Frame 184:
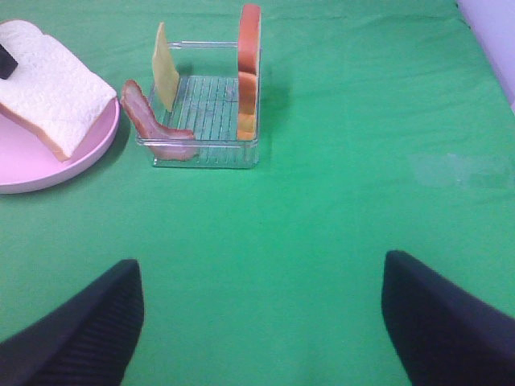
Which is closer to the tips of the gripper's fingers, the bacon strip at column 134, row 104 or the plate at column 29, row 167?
bacon strip
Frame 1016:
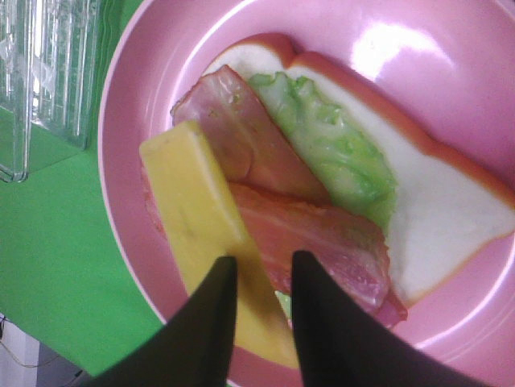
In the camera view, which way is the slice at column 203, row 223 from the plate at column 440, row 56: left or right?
left
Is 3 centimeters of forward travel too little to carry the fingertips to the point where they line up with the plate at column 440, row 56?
Yes.
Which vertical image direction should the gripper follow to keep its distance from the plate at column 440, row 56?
down
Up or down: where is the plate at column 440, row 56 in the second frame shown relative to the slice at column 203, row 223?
up
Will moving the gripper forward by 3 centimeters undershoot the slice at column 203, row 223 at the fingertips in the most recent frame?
No.
